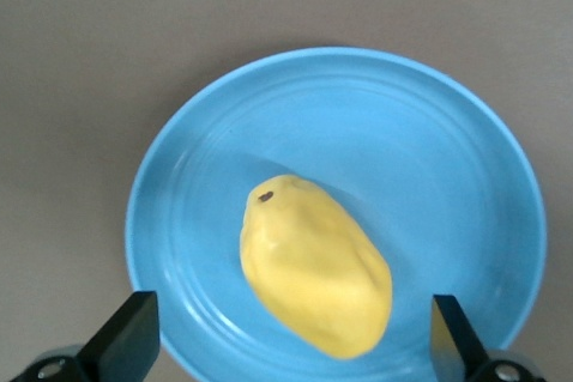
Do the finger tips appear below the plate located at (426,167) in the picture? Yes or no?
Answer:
yes
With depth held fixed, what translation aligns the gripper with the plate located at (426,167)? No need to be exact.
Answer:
right 2 inches; up 1 inch
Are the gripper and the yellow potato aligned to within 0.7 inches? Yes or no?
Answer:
yes
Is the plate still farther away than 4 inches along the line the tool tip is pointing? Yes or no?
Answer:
no
